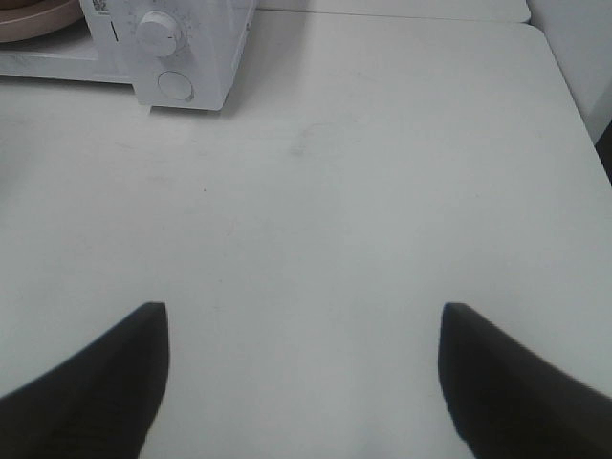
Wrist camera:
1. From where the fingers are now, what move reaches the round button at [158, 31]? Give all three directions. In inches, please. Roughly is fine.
Left: 5 inches, up: 3 inches and forward: 14 inches
